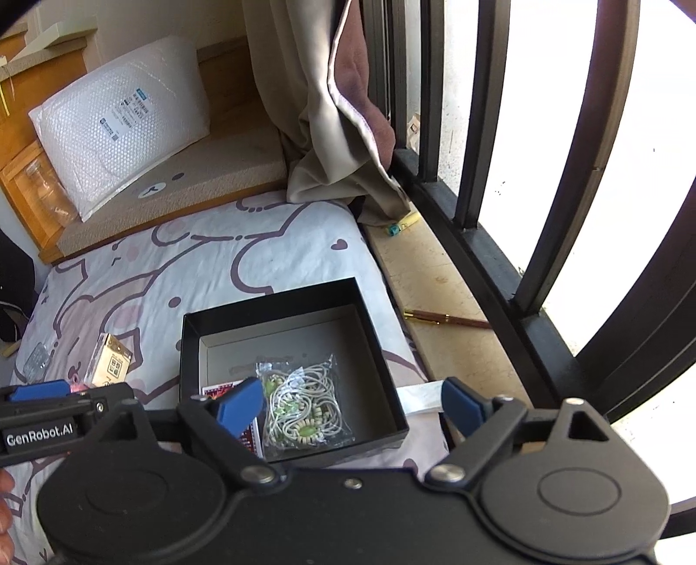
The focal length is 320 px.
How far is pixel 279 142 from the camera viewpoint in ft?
1.948

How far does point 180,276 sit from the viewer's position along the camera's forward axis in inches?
18.20

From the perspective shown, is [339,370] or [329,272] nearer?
[339,370]

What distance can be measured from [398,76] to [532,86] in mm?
306

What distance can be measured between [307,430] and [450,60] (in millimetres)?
470

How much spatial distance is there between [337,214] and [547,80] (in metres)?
0.402

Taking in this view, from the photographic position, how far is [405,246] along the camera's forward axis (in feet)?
1.823

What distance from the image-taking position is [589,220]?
233mm

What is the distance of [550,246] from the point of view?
0.245 meters

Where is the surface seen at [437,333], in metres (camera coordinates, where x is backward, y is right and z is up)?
(-0.444, 0.116, -0.043)

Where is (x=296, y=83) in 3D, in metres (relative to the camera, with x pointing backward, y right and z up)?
(-0.490, -0.108, 0.403)

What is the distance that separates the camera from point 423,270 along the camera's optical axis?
518 millimetres

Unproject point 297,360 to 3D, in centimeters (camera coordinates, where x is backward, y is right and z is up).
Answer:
(-36.1, -6.6, -6.5)

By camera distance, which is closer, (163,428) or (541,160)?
(163,428)

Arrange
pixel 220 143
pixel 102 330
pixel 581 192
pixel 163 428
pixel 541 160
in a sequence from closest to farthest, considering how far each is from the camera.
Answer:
1. pixel 163 428
2. pixel 581 192
3. pixel 541 160
4. pixel 102 330
5. pixel 220 143

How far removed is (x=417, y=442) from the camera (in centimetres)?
30.8

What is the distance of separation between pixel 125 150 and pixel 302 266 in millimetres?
534

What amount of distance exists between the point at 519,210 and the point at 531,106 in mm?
122

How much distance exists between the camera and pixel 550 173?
0.253 m

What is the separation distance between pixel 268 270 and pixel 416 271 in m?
0.232

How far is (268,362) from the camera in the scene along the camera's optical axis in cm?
35.2

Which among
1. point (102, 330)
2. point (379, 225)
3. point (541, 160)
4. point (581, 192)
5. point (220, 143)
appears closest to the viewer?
point (581, 192)

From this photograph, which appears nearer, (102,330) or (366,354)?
(366,354)
